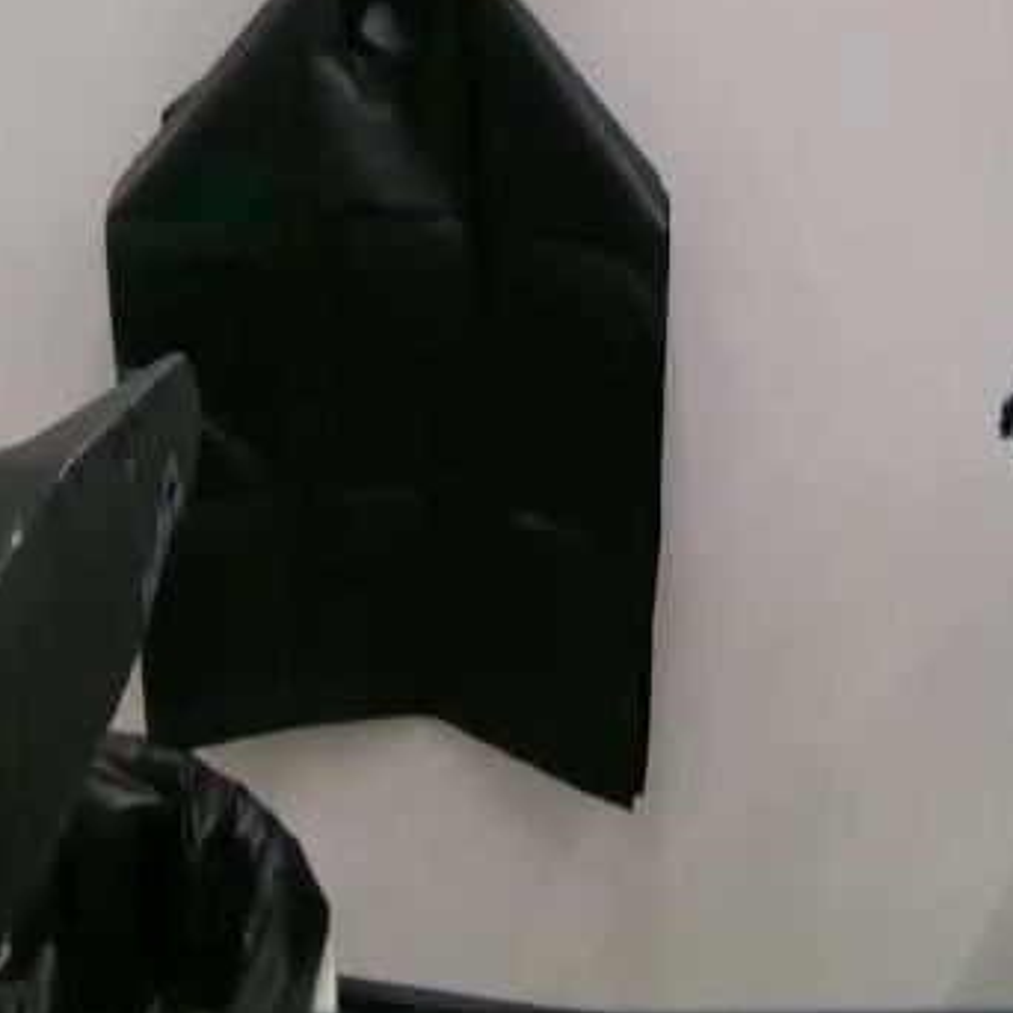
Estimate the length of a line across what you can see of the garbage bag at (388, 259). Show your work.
Real size ≈ 28.9 cm
Opposite edges: (106, 249), (669, 269)
Size in pixels = √((669 - 106)² + (269 - 249)²) = 563 px
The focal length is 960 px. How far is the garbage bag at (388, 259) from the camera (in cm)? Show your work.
Depth = focal length · real size / size in pixels = 960 · 28.9 / 563 = 49.3 cm
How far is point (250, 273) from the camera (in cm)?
50.8
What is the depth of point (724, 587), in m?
0.552
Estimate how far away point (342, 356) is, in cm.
52.0
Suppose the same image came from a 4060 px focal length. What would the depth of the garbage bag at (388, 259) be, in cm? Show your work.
Depth = focal length · real size / size in pixels = 4060 · 28.9 / 563 = 208.4 cm
